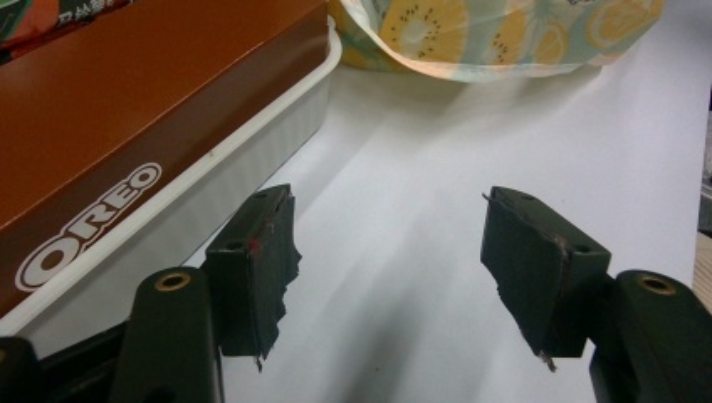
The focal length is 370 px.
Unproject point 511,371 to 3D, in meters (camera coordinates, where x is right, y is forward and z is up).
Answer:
(0.053, 0.124, -0.058)

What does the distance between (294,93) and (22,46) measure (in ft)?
0.440

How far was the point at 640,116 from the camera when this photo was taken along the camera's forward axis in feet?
0.687

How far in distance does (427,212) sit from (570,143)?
0.095 metres

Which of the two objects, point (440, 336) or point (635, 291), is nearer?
point (635, 291)

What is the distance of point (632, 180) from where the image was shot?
18.0 centimetres

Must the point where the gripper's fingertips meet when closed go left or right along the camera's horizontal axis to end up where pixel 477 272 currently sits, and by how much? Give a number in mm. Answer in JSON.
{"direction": "right", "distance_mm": 39}

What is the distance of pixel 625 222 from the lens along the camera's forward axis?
6.50 inches

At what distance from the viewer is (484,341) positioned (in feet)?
0.424

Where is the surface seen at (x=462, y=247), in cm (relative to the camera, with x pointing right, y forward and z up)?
(4.4, 15.0, -1.9)

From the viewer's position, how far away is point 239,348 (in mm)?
72

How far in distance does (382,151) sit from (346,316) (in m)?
0.080

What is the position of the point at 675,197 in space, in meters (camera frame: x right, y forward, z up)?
(0.156, 0.177, 0.002)

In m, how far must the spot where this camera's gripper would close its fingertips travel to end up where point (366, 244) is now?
0.034

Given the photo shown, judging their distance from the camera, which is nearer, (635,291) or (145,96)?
(635,291)

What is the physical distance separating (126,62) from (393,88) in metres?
0.132

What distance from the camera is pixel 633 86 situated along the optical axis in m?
0.226

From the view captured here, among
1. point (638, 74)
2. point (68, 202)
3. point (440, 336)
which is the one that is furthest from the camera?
point (638, 74)

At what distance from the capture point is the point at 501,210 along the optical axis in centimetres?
8.9

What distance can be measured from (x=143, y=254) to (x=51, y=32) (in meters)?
0.139

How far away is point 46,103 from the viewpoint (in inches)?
3.68

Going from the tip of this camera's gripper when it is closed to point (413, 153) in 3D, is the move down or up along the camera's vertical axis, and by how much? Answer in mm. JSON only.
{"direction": "up", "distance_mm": 31}

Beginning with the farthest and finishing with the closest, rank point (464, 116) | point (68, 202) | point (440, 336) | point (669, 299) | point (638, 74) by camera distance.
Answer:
point (638, 74), point (464, 116), point (440, 336), point (68, 202), point (669, 299)

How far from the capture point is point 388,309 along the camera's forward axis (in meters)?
0.132

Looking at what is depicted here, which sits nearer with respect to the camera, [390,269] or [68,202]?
[68,202]

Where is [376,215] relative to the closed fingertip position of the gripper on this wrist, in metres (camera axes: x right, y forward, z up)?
(-0.001, 0.040, 0.002)
